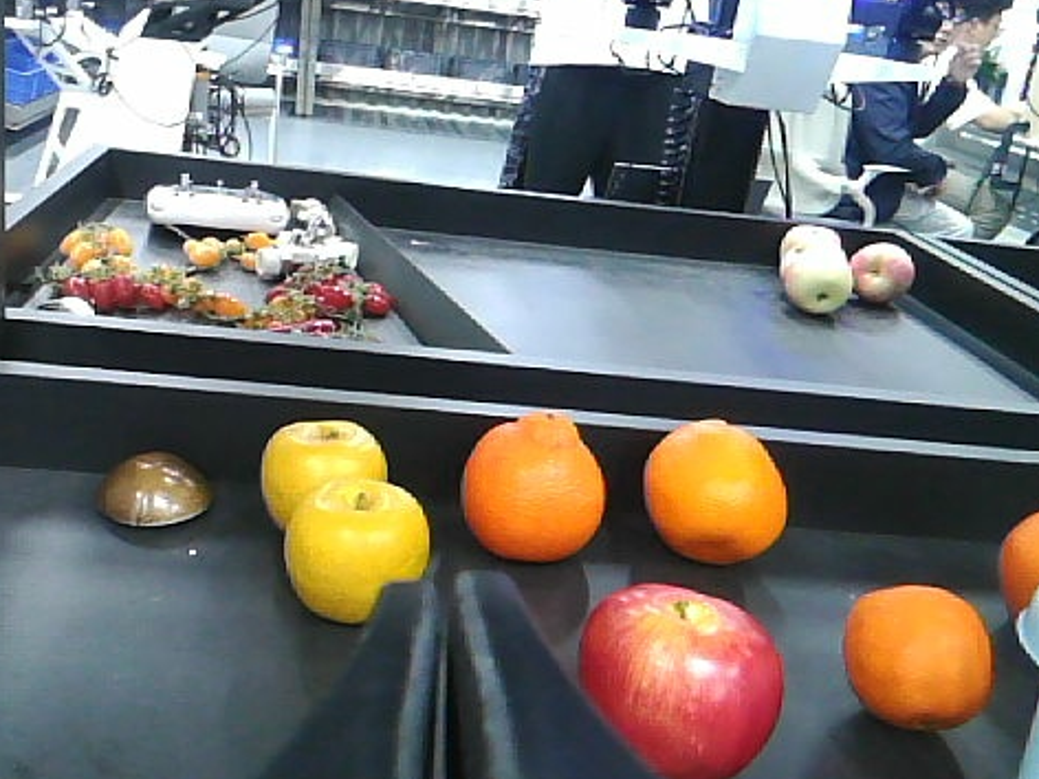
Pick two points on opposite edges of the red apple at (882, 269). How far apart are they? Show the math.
Physical size ≈ 7.9 cm
Endpoints: (882, 243), (882, 302)
Size in pixels = 302 - 243 = 59 px
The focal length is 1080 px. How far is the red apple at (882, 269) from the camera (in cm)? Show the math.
Depth = focal length * physical size / size in pixels = 1080 * 7.9 / 59 = 144.6 cm
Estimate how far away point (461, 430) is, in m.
0.77
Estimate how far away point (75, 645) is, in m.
0.56
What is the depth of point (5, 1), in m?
0.73
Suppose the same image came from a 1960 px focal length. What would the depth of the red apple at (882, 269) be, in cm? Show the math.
Depth = focal length * physical size / size in pixels = 1960 * 7.9 / 59 = 262.4 cm
